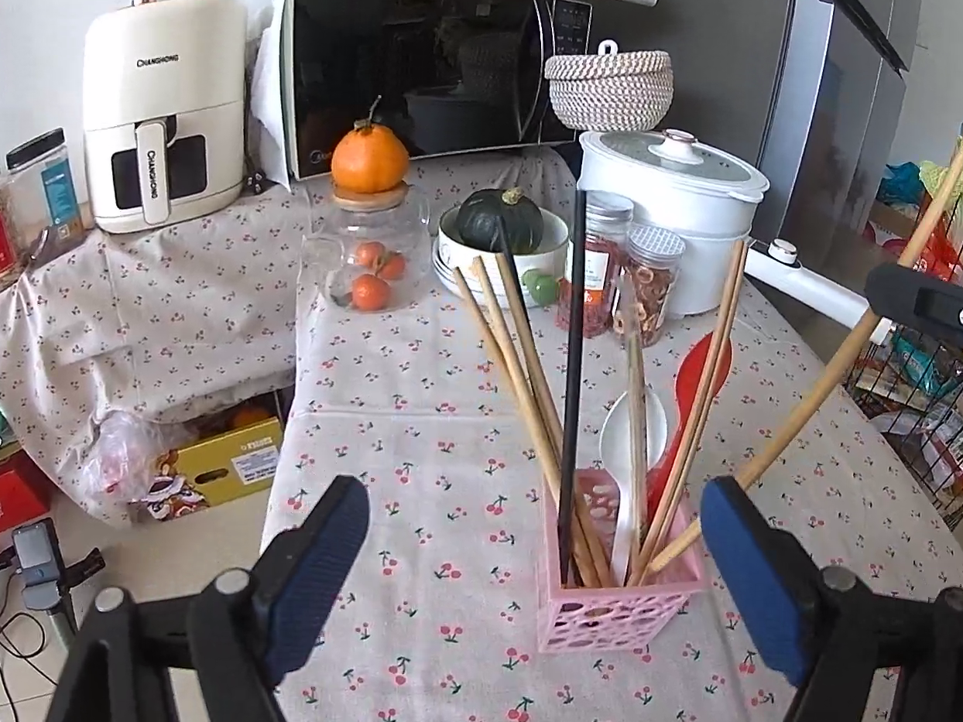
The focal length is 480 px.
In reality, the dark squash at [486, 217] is 95 mm wide.
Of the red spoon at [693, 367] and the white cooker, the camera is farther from the white cooker.
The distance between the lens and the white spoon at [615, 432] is 239 mm.
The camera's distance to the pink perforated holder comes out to 213 mm.
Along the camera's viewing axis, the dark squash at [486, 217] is 497 mm out.
